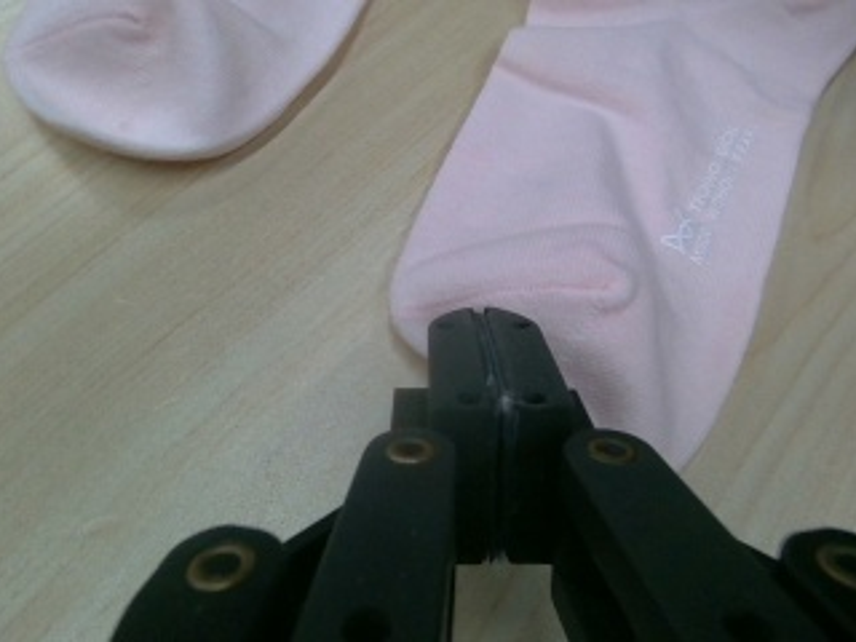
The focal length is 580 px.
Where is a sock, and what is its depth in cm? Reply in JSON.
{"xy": [597, 223], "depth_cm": 11.4}
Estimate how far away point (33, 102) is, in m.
0.132
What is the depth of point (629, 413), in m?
0.098
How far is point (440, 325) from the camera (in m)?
0.098
